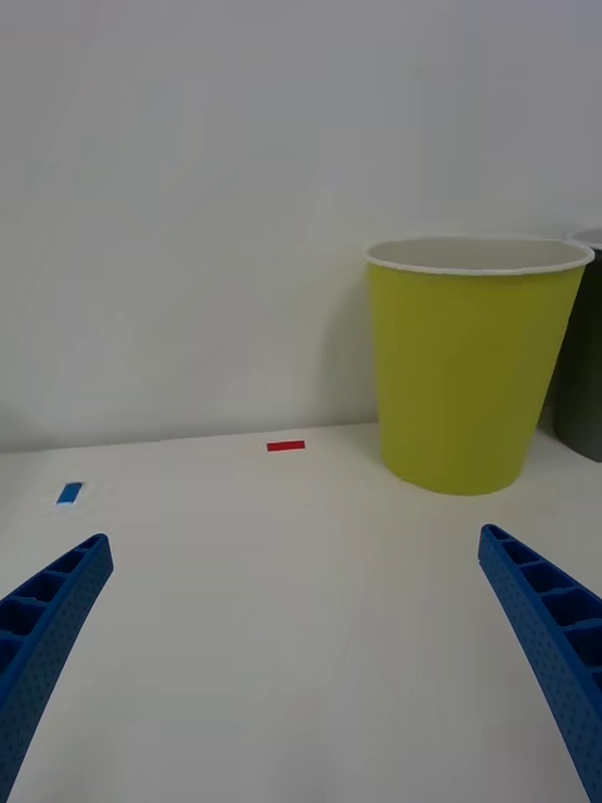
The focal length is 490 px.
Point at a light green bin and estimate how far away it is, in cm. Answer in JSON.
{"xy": [473, 363], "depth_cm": 41.9}
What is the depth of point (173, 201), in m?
0.513
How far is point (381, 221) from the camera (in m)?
0.541
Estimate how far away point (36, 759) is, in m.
0.281
